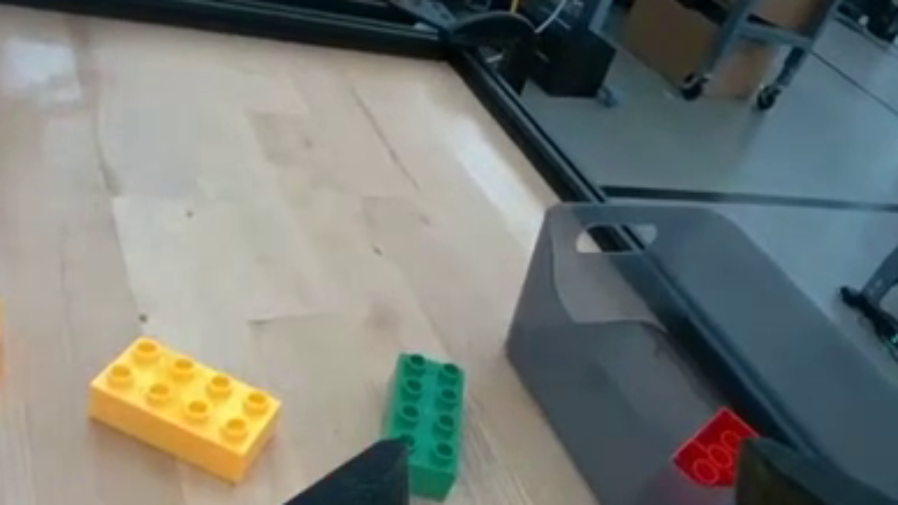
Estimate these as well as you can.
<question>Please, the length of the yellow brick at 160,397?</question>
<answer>approx. 6.5 centimeters</answer>
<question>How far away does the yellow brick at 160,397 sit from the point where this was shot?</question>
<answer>approx. 27.9 centimeters</answer>
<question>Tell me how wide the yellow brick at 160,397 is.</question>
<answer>approx. 3.5 centimeters</answer>
